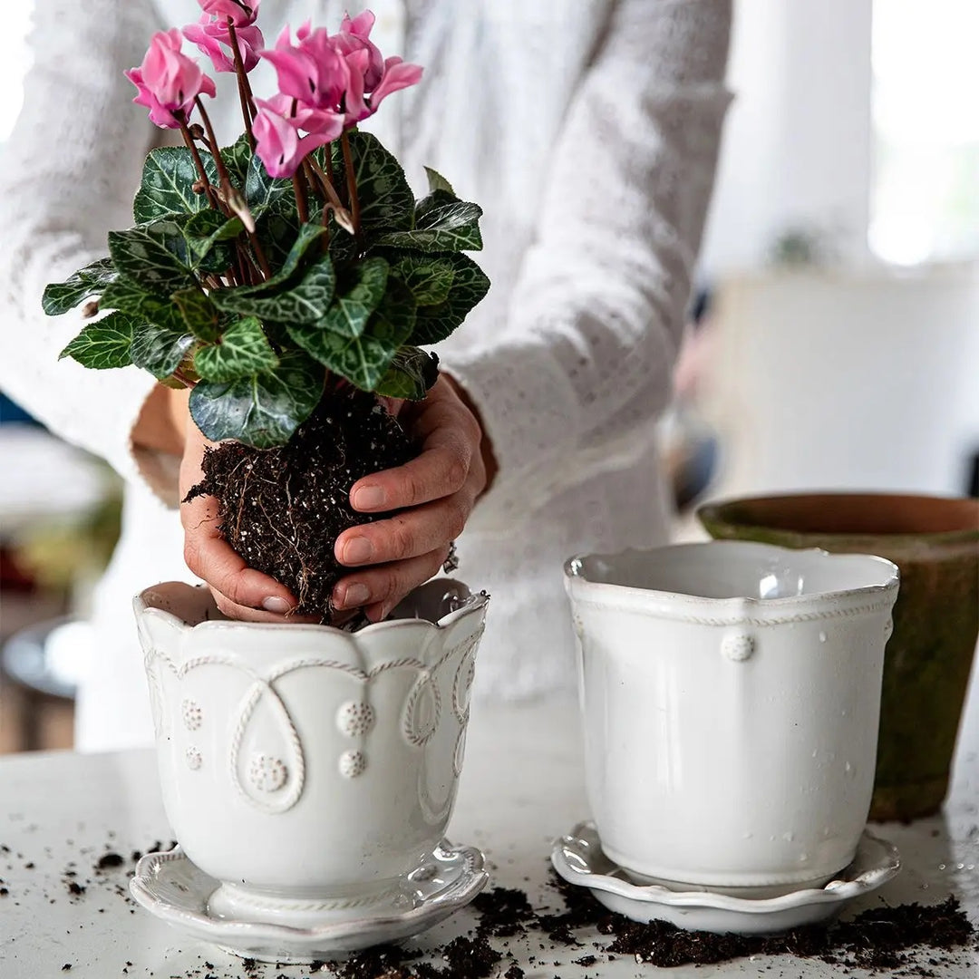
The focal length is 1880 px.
Guess how far the white ceramic planter at 732,709 is from the lens.

about 703 mm

How much depth separates the point at 257,796 from the point at 92,831?

about 164 mm

Say whether the white ceramic saucer at 323,940 sits closer to the lens than the point at 813,513 does.

yes

What distance is the point at 712,695 from the camera at?

about 705 mm

Between the white ceramic saucer at 323,940 and the white ceramic planter at 732,709, how far is it?

about 173 mm

Any idea how far the point at 813,513 is from the point at 257,796?

about 353 mm

need distance the point at 712,695 to the point at 92,831

about 307 mm

